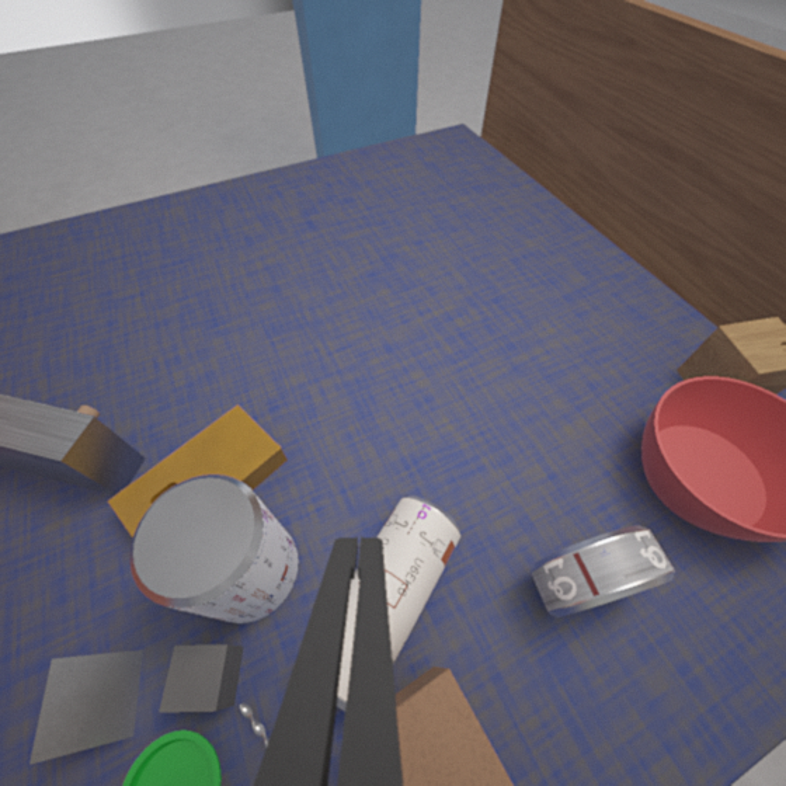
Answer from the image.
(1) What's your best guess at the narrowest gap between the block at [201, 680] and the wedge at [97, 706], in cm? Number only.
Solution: 3.1
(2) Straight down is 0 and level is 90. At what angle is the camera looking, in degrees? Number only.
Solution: 34
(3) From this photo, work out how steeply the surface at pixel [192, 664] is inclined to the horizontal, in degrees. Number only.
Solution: 0
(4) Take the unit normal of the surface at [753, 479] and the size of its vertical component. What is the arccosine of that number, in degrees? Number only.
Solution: 1
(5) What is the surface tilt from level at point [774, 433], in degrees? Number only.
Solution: 73
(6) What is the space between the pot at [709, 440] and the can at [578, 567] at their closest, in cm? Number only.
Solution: 4.8
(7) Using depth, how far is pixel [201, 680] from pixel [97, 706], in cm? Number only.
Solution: 6.9
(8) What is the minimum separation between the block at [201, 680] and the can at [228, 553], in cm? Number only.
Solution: 1.4
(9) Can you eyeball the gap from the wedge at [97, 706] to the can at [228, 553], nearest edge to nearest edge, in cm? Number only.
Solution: 5.0
